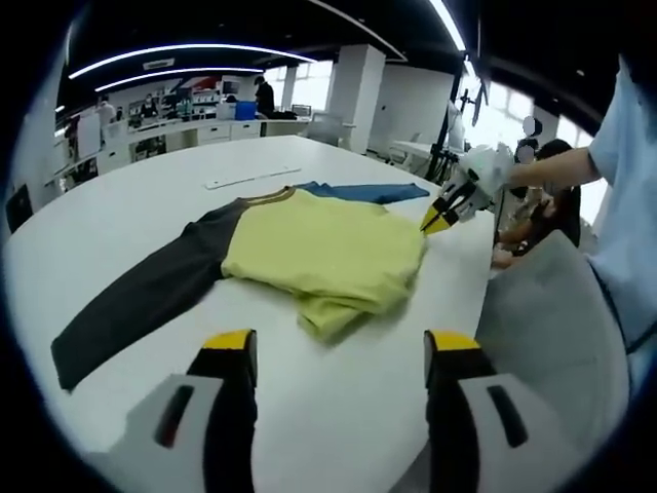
Of the spot at column 222, row 126 and the spot at column 370, row 373, nearest the camera position is the spot at column 370, row 373.
The photo places the long-sleeved shirt located at column 319, row 258 at a depth of 284 mm.
The distance from the camera to the spot at column 254, row 110 comes out to 2171 mm.
The actual distance between the blue sleeve located at column 365, row 193 and the thin white strip located at column 218, row 185 is close to 369 mm.
When the thin white strip located at column 218, row 185 and the spot at column 393, row 179 are compared by distance to the camera, the closer is the thin white strip located at column 218, row 185.
